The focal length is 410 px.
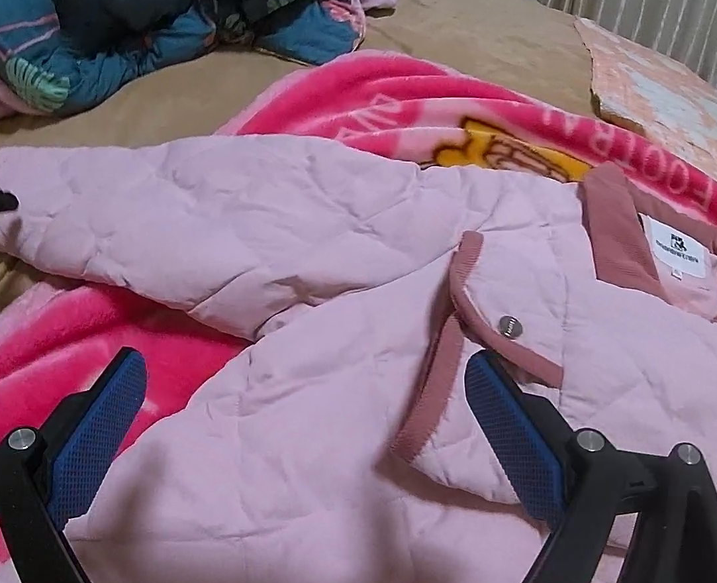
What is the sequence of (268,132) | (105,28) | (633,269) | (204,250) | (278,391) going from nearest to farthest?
(278,391) → (204,250) → (633,269) → (268,132) → (105,28)

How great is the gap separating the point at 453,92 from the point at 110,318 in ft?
1.40

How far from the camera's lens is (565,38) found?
79.1 cm

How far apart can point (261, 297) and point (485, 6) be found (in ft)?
3.56

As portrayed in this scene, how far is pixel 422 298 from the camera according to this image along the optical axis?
0.778ft

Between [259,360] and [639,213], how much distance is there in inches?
14.29

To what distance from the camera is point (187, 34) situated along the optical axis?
0.49 m

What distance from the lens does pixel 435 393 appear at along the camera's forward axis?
0.570ft

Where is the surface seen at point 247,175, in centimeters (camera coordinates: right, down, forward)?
(-8.0, -8.4, 27.8)

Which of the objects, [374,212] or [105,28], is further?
[105,28]

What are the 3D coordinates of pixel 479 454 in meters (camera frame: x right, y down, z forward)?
(0.054, 0.071, 0.162)

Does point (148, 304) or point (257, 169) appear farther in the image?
point (257, 169)

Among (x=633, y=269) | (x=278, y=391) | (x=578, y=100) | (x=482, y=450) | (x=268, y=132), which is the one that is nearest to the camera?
(x=482, y=450)

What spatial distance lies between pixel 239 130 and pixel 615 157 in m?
0.43

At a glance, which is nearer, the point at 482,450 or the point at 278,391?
the point at 482,450

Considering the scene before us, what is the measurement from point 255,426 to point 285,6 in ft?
1.95

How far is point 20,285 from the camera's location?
252 millimetres

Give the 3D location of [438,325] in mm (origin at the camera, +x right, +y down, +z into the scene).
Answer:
(45, 20, 225)

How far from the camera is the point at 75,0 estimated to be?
0.35 metres

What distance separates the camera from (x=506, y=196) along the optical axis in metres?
0.30

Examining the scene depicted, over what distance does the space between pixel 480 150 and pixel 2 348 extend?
449 mm

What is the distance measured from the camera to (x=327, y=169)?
0.29 metres

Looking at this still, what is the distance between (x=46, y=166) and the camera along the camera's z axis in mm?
302
